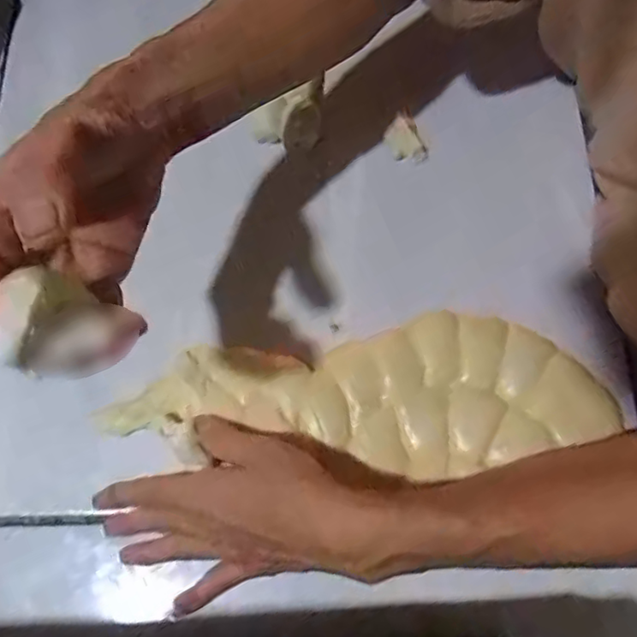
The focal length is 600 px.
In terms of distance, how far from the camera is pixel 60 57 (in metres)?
0.547

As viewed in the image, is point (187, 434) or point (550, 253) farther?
point (550, 253)

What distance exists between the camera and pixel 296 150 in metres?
0.487

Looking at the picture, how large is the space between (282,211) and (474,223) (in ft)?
0.498

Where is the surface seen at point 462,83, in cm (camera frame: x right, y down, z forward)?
(12.0, -19.6, 50.1)

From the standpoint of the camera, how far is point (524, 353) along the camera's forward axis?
421mm

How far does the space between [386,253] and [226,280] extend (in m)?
0.125

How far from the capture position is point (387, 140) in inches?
19.22

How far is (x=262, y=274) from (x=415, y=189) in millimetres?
139

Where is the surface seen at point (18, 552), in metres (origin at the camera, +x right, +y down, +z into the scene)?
(-0.202, 0.158, 0.405)

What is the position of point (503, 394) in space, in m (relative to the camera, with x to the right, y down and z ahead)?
(0.127, 0.052, 0.411)

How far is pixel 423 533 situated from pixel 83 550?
23.1cm

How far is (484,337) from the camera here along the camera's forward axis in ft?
1.399

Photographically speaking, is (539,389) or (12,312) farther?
(539,389)

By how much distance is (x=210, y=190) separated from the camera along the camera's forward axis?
53.3 cm

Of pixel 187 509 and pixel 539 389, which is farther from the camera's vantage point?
pixel 539 389

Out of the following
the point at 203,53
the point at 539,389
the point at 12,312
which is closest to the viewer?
the point at 12,312

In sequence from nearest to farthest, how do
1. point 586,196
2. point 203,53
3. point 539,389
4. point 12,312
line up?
point 12,312
point 203,53
point 539,389
point 586,196

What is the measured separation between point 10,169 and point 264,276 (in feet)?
0.744

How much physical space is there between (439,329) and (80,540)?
284 mm

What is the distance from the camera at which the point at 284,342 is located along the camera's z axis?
44.3cm

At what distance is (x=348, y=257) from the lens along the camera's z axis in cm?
46.8

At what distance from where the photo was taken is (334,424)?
0.407 metres
